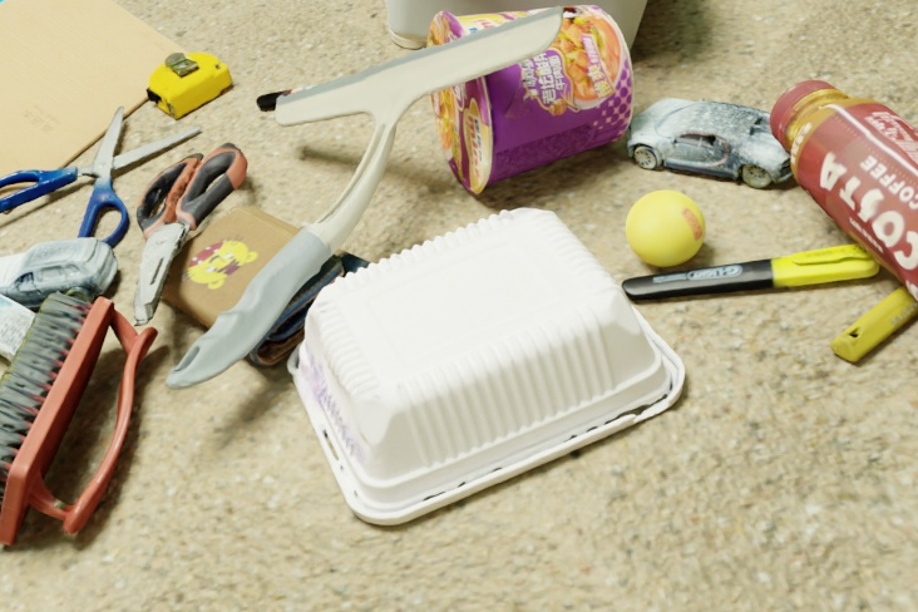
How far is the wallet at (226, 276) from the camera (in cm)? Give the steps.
Opposite edges: (179, 248), (302, 334)
True size ≈ 8.7 cm
Size in pixels = sqrt((302 - 179)^2 + (334 - 248)^2) = 150 px
Focal length ≈ 1150 px
Depth = focal length * true size / size in pixels = 1150 * 8.7 / 150 = 66.7 cm
